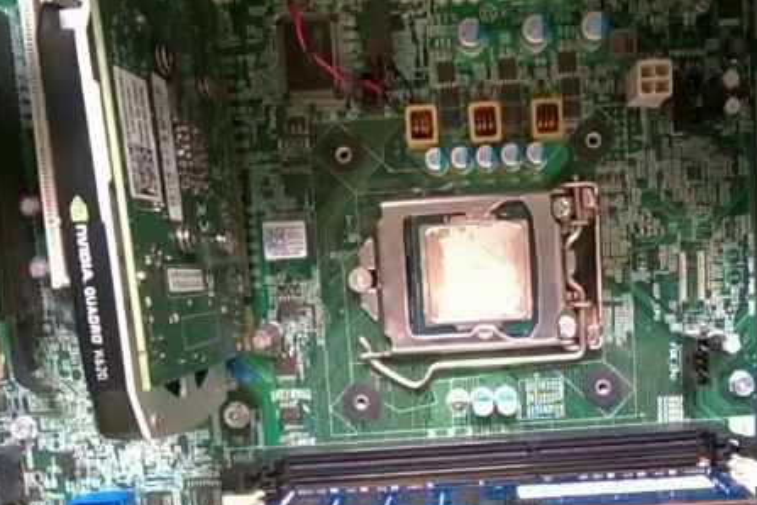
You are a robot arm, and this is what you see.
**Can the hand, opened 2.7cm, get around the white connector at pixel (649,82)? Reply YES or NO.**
YES.

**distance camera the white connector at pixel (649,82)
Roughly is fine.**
It's about 19cm away.

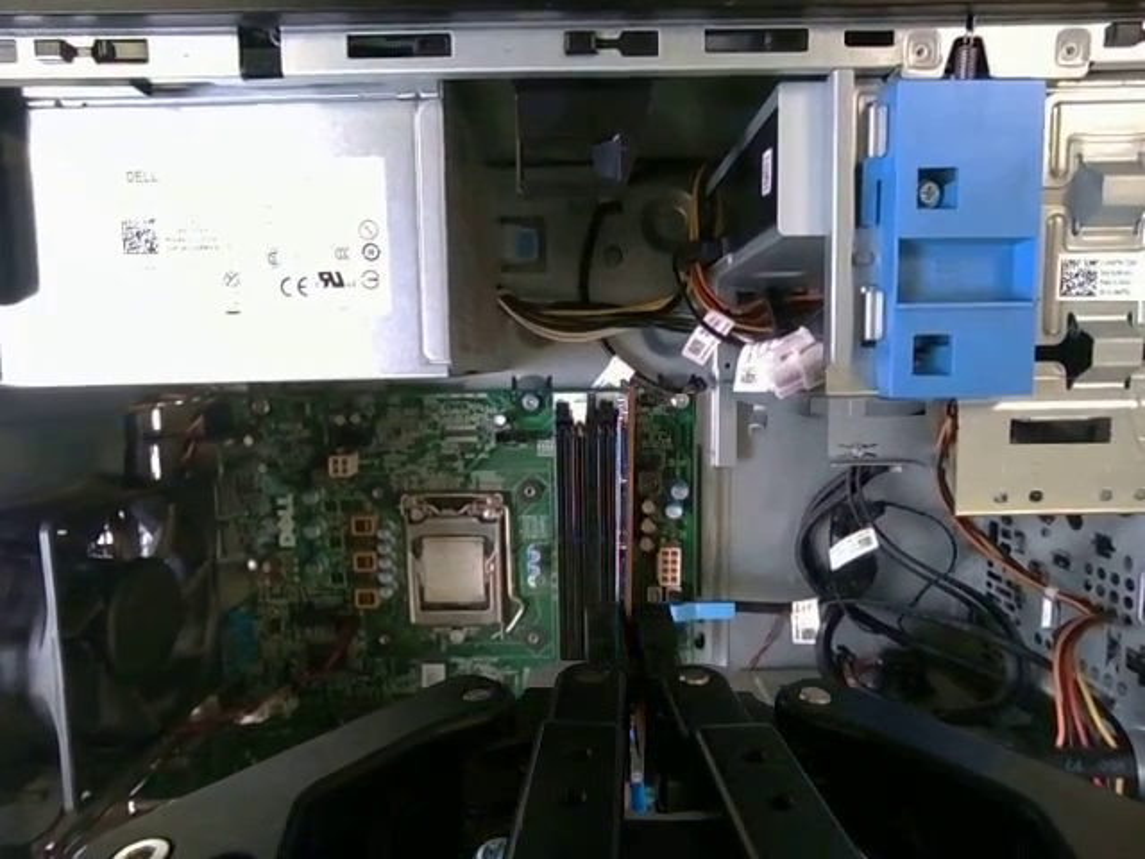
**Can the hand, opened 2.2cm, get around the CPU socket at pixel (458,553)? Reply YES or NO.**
NO.

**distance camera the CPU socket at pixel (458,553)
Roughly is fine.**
It's about 35cm away.

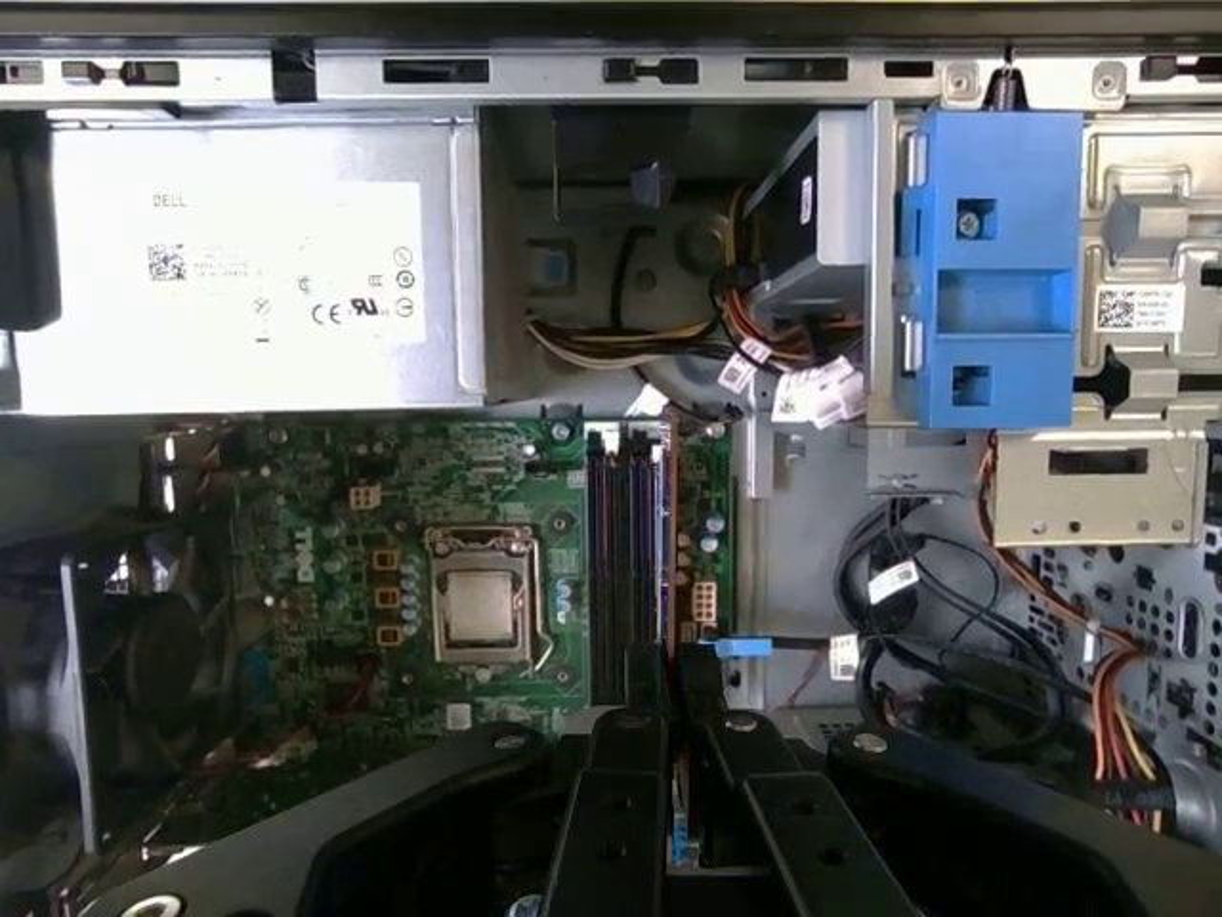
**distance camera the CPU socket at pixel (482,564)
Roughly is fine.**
It's about 35cm away.

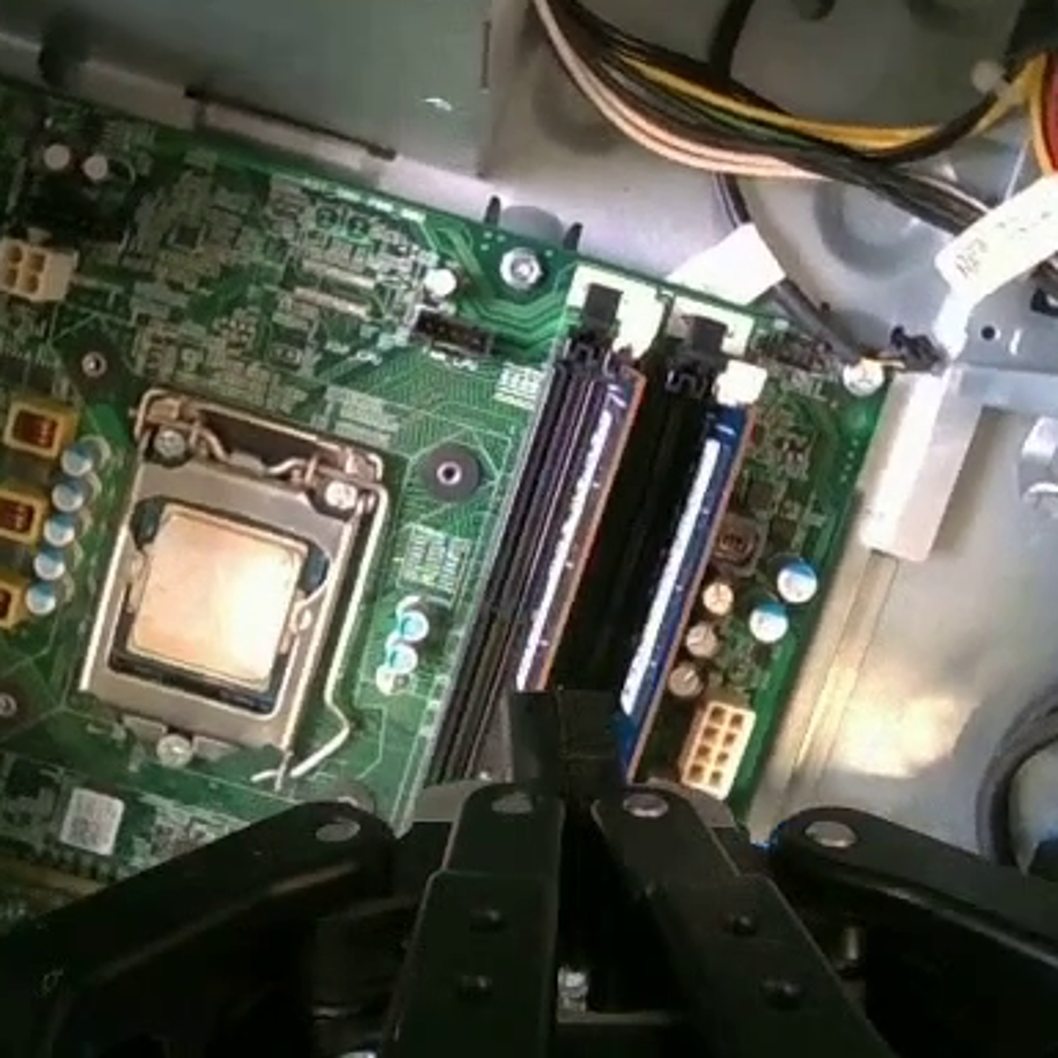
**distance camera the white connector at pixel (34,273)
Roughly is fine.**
It's about 21cm away.

